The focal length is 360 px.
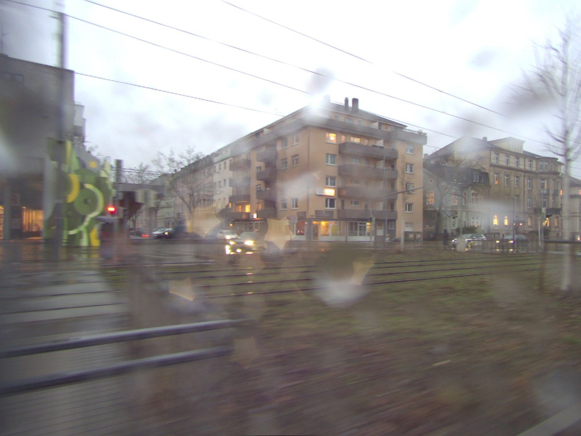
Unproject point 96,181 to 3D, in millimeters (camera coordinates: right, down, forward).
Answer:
(-16235, -2894, 29439)

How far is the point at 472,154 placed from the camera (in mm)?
68602

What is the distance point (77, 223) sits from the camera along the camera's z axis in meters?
28.7

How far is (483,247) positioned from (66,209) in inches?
1260

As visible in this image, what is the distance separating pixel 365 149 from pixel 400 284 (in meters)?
40.5

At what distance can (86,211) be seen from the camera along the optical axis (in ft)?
95.3

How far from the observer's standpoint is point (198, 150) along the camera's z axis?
36047 mm

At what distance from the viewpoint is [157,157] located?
3685 cm

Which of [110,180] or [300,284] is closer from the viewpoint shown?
[300,284]

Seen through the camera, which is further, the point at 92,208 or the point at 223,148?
the point at 223,148

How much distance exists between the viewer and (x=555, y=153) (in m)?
8.02

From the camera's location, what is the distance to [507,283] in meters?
9.99

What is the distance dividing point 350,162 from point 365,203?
688 cm

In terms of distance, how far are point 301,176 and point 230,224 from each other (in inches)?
922

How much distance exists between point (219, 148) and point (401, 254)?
5992 cm

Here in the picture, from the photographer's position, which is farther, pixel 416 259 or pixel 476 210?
pixel 476 210

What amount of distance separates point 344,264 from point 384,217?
96.6 ft

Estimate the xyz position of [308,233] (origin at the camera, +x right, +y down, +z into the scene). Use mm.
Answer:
(2173, 1877, 45090)

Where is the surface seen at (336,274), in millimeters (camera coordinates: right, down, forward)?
(1390, 1685, 11047)

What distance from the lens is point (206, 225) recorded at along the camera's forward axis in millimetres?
76732

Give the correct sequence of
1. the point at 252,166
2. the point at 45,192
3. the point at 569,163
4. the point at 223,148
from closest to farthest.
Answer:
the point at 569,163 < the point at 45,192 < the point at 252,166 < the point at 223,148

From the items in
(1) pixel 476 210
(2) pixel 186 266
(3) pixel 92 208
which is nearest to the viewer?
(2) pixel 186 266

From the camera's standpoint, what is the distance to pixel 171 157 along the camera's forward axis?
35.0 m
